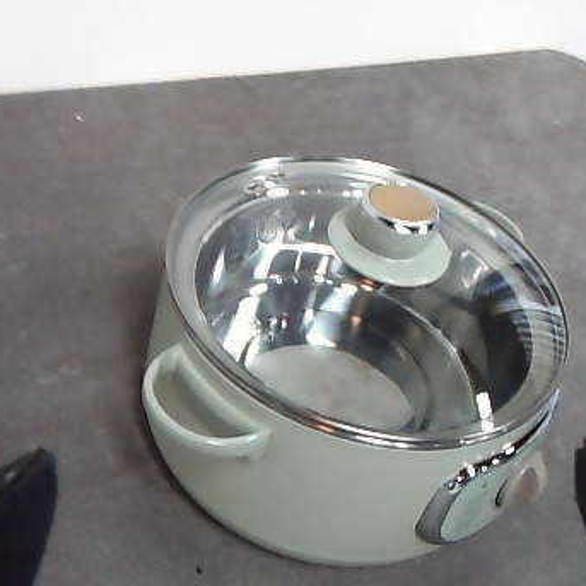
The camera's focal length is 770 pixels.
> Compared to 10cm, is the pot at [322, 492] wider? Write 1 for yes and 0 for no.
1
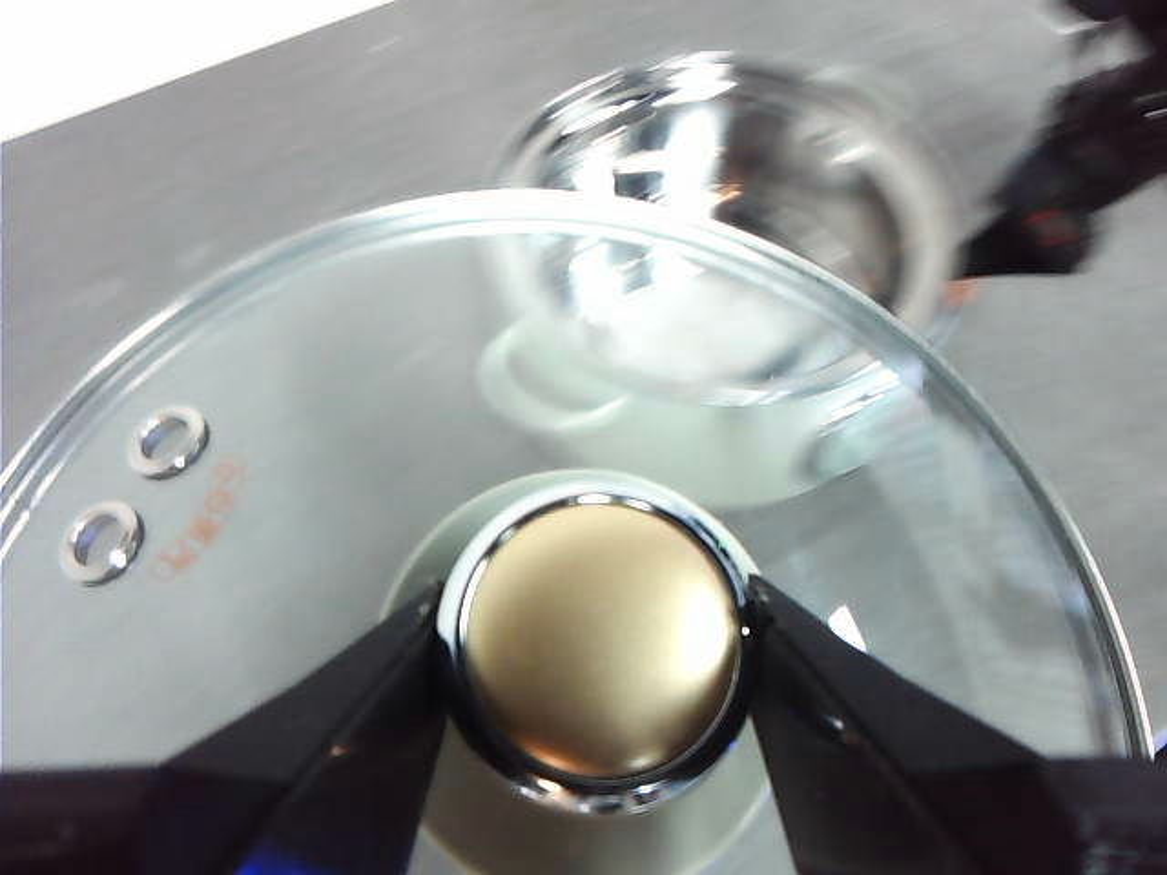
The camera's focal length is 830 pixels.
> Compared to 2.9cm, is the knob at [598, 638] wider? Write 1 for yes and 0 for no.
1
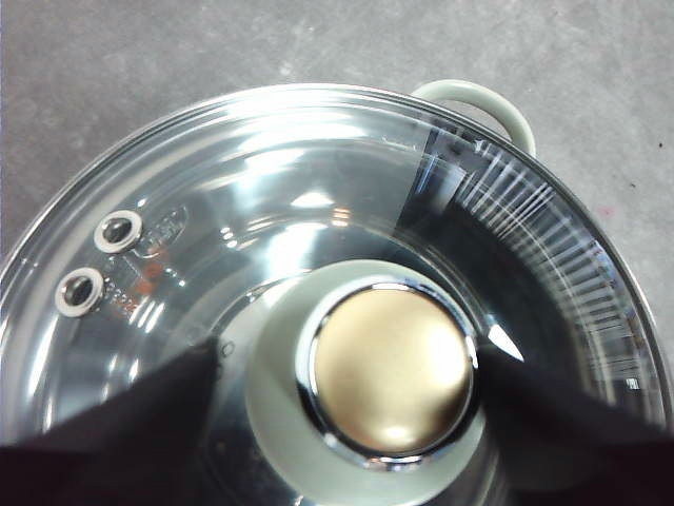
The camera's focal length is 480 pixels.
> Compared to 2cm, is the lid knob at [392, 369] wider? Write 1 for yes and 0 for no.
1
